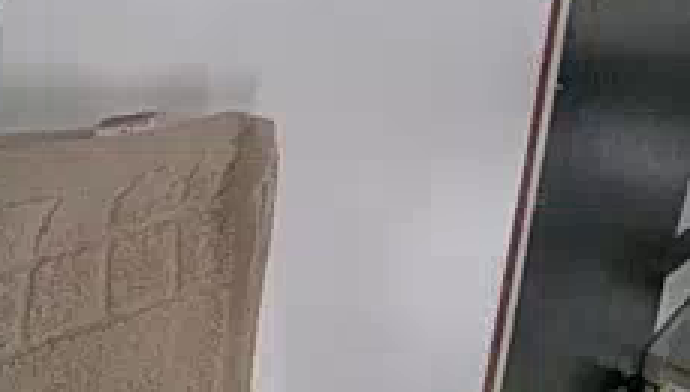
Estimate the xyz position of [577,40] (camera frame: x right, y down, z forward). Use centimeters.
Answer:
(107.7, -73.7, 324.7)

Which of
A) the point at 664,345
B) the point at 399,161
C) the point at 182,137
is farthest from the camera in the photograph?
the point at 664,345

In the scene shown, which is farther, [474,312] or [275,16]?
[474,312]

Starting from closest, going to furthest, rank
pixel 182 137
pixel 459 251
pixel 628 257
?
pixel 182 137, pixel 459 251, pixel 628 257

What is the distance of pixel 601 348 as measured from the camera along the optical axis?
16.214 feet

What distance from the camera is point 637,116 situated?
4.383m

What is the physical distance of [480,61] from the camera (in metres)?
0.415

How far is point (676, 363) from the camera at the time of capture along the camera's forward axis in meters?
6.338

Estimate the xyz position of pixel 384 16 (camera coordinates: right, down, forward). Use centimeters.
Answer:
(1.8, -8.8, 32.4)

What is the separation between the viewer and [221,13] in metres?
0.240

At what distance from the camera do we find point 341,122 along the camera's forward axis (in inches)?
12.41

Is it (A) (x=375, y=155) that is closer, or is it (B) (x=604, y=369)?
(A) (x=375, y=155)

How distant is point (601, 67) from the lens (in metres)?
3.623

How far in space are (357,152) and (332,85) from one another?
0.042 metres

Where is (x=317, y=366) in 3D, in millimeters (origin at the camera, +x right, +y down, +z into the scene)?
(-16, 90, 350)

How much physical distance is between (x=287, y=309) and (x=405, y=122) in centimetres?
12.1

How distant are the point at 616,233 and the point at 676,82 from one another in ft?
4.114

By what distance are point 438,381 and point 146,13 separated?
1.159 ft

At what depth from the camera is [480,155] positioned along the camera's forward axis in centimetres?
44.5

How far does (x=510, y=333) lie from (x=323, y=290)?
10.581 ft

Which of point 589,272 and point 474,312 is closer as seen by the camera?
point 474,312

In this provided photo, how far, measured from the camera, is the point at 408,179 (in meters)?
0.378

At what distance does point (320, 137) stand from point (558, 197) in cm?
339.4
